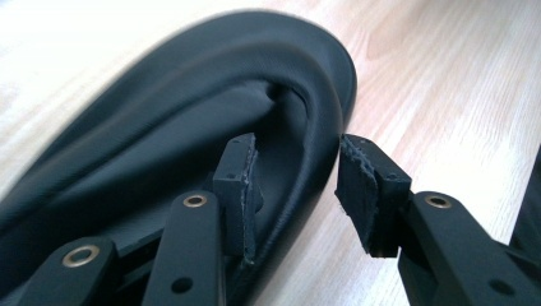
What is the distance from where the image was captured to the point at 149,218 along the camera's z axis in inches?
4.99

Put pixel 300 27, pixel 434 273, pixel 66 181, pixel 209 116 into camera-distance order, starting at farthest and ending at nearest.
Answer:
pixel 300 27
pixel 209 116
pixel 66 181
pixel 434 273

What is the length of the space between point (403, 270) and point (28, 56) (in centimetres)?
21.5

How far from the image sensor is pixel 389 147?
0.561 ft

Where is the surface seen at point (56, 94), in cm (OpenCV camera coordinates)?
(-12.0, -3.3, 15.3)

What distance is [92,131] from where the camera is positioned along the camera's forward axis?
14.3cm

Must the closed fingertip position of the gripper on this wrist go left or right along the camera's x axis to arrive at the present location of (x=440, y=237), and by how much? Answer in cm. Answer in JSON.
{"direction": "right", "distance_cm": 2.6}

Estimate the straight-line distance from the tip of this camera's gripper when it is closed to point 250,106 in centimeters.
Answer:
5.6

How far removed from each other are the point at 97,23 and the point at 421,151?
0.729 feet

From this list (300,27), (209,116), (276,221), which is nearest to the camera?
(276,221)

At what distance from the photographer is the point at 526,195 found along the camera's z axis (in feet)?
0.56

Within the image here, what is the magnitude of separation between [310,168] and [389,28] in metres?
0.17

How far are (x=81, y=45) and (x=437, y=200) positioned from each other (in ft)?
0.67

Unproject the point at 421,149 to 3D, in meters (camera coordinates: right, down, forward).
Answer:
(0.095, -0.002, 0.174)

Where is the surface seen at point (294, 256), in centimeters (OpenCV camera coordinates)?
(1.2, 5.2, 13.7)

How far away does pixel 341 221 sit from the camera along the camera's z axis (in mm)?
148

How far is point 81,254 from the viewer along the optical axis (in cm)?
5.8

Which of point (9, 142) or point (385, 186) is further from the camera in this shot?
point (9, 142)

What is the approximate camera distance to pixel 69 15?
6.93 inches

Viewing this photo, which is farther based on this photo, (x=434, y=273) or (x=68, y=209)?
(x=68, y=209)

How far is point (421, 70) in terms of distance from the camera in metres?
0.20

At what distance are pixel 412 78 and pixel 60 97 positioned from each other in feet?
0.73

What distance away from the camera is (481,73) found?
0.21 metres

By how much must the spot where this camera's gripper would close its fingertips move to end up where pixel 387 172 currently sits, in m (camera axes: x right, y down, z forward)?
(0.021, 0.003, -0.037)

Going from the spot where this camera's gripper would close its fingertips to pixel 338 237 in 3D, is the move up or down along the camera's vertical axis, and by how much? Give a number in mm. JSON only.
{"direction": "down", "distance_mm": 42}
